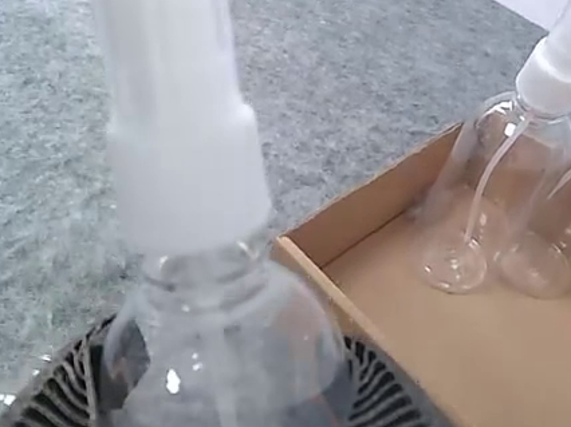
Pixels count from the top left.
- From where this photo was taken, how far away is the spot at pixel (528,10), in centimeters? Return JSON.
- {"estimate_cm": 48.0}
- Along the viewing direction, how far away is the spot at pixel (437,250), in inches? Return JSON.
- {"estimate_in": 12.4}
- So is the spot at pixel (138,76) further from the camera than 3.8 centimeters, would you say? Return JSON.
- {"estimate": true}
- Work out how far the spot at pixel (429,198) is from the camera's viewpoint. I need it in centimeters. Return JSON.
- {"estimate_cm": 32.3}
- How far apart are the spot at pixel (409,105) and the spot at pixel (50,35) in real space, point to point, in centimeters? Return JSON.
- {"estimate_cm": 24.1}
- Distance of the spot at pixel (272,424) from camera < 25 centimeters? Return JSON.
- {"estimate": true}
